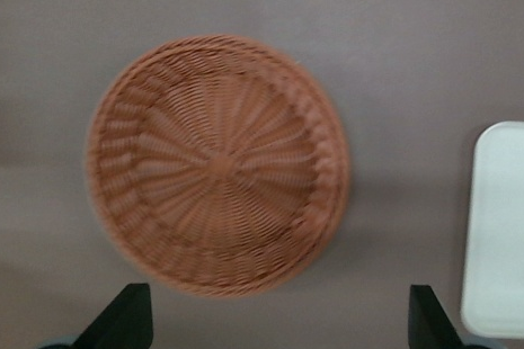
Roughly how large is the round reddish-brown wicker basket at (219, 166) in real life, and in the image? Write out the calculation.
Physical size: about 28.9 cm
Edges: (87, 166), (348, 166)
Size in pixels = 348 - 87 = 261 px
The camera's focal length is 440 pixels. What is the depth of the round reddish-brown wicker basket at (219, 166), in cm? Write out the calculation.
Distance from the camera = focal length * physical size / size in pixels = 440 * 28.9 / 261 = 48.7 cm
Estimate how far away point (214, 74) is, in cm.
50.6
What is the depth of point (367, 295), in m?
0.547
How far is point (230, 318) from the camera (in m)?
0.557
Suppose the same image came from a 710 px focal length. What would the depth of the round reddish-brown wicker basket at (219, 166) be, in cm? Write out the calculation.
Distance from the camera = focal length * physical size / size in pixels = 710 * 28.9 / 261 = 78.6 cm
